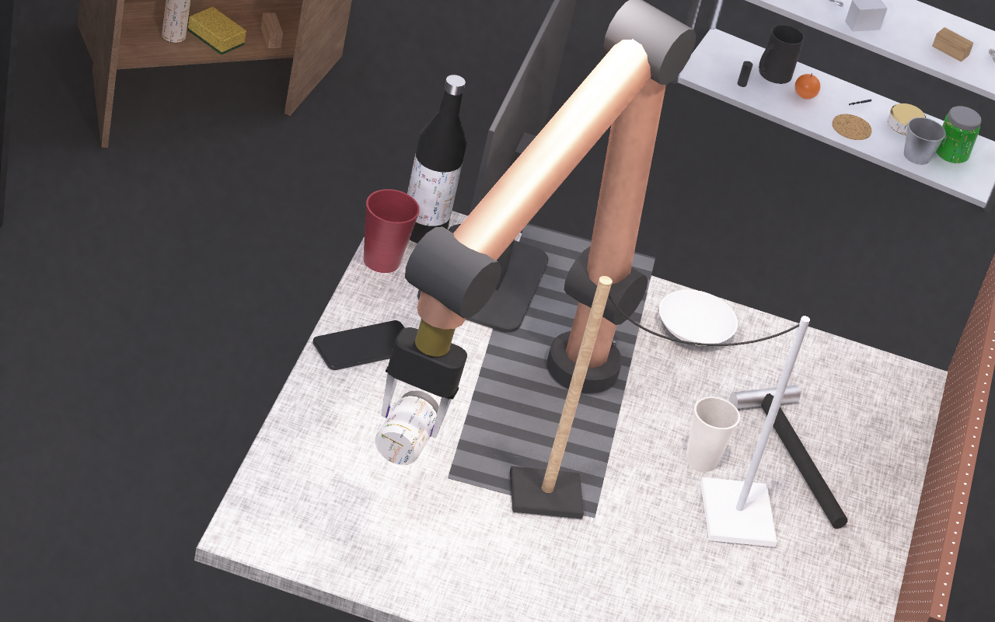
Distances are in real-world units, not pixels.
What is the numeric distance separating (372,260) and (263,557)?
2.182 ft

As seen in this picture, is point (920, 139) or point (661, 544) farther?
point (920, 139)

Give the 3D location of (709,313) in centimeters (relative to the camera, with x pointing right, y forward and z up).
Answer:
(34.1, 414.3, -0.4)

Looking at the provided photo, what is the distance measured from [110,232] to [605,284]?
1932mm

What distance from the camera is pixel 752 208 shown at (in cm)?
564.7

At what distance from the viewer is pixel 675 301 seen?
13.567 ft

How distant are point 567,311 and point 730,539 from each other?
52.6cm

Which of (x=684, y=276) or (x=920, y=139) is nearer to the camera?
(x=684, y=276)

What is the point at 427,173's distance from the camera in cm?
406.6

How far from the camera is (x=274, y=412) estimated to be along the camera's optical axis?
3794mm

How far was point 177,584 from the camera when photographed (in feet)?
14.773

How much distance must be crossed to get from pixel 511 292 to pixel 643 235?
4.761 ft

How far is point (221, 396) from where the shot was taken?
488.4cm

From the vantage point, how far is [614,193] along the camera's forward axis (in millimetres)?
3699

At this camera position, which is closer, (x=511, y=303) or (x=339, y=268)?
(x=511, y=303)

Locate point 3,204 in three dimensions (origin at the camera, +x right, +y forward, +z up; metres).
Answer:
(-0.977, 5.097, 0.210)

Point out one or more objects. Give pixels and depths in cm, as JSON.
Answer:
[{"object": "phone", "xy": [357, 344], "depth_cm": 392.9}, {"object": "bottle", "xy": [438, 162], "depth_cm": 404.7}]

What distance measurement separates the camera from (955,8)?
643.9 centimetres
